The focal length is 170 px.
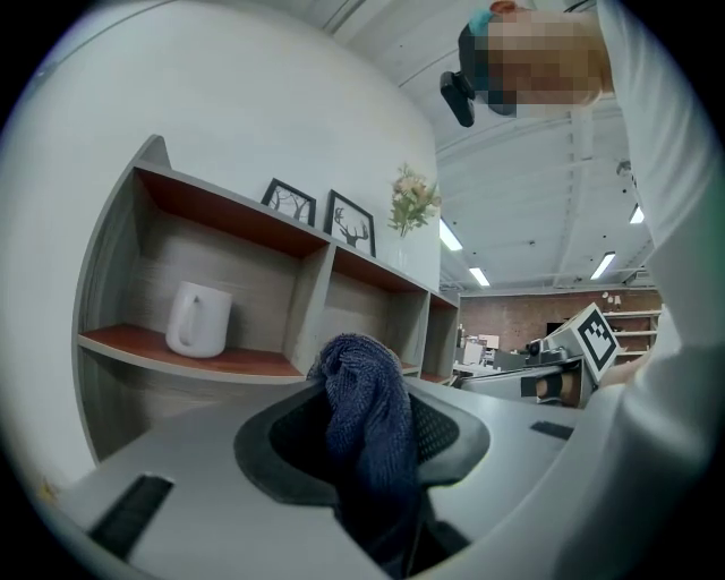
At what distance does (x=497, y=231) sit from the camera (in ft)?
7.577

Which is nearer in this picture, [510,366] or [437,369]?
[437,369]

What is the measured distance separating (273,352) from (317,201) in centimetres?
35.6

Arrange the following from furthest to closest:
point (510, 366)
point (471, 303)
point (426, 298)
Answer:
point (471, 303), point (510, 366), point (426, 298)

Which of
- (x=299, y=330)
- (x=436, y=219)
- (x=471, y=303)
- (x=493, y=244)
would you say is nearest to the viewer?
(x=299, y=330)

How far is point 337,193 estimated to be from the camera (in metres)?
0.415

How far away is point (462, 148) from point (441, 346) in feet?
6.360

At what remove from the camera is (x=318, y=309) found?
0.791 ft

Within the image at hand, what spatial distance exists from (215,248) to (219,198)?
0.424 feet

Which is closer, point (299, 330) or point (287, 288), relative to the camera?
point (299, 330)

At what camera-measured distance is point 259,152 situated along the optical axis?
28.4 centimetres

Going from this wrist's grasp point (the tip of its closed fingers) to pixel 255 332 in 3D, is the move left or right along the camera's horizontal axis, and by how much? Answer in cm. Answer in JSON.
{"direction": "left", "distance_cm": 21.3}

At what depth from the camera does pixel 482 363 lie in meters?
2.105

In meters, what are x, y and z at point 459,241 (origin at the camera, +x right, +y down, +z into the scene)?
(1.372, -0.705, 2.193)

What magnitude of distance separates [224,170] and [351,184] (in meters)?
0.332

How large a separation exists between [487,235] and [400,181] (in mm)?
2976

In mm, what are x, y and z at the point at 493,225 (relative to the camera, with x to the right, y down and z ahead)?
(2065, -1036, 2224)

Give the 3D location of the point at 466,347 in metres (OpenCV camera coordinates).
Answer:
(1.529, 0.830, 2.241)

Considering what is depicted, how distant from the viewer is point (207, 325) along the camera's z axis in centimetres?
16.9

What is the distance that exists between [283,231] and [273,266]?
0.362 ft

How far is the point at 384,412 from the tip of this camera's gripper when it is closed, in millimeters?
31

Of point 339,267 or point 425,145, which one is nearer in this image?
point 339,267

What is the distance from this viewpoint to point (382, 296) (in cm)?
52.0

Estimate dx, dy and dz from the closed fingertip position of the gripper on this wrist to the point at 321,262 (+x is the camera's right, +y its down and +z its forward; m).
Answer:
(-0.074, -0.099, 0.154)

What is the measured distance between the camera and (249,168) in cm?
27.4

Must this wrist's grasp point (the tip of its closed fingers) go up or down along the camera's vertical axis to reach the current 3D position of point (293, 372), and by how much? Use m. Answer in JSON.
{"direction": "down", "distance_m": 0.066}

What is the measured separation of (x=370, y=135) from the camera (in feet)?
1.735
